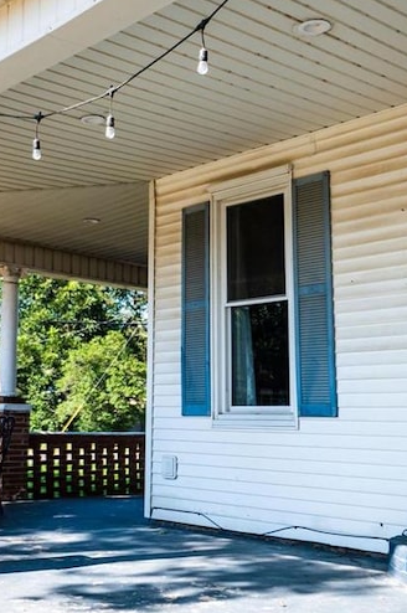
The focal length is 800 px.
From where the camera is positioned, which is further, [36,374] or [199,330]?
[36,374]

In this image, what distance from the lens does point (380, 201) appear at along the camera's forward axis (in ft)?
18.5

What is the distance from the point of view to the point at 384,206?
561 cm

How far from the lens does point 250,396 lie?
20.9 feet

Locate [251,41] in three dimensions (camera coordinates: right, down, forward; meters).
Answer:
(0.27, -1.50, 4.50)

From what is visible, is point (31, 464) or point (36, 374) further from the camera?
point (36, 374)

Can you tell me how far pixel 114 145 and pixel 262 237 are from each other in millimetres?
1381

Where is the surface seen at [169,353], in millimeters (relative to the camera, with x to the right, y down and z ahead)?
(-304, 402, 7012)

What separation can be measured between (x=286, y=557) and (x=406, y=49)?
3.22 m

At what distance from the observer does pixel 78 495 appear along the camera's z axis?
988cm

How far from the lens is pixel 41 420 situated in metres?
19.1

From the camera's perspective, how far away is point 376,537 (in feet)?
17.8

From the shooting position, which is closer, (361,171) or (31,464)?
(361,171)

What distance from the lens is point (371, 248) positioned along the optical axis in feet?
18.6

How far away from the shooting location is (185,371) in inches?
266

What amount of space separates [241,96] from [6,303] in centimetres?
532

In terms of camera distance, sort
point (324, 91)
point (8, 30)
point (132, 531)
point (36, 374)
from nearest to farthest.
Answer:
point (8, 30)
point (324, 91)
point (132, 531)
point (36, 374)

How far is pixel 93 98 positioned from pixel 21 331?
15.2 meters

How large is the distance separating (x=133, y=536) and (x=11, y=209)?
370 cm

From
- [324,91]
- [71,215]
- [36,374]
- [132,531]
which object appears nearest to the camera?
[324,91]

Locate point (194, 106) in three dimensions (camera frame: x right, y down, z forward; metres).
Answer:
(-0.07, -1.38, 5.48)

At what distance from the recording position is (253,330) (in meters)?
6.41

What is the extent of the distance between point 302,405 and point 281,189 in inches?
65.6
